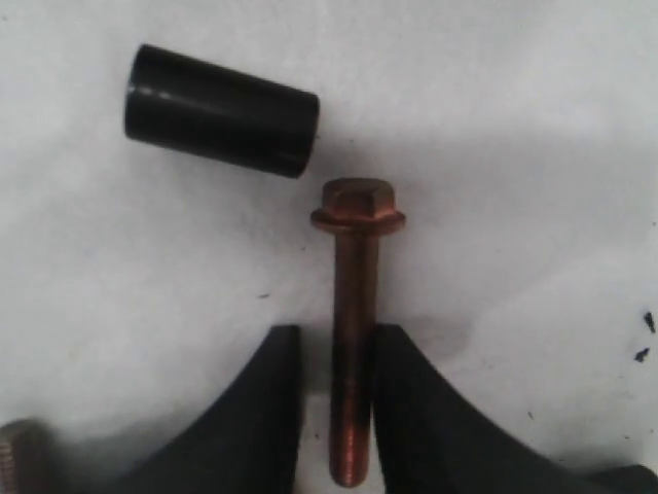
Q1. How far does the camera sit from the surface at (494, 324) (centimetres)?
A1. about 14.4 centimetres

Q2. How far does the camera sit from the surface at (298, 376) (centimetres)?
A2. about 11.7 centimetres

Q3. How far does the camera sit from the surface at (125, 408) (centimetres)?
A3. about 12.6 centimetres

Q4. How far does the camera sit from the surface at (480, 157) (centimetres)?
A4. about 13.3 centimetres

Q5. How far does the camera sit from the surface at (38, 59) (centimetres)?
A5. about 10.7 centimetres

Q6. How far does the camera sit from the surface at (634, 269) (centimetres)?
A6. about 15.1 centimetres

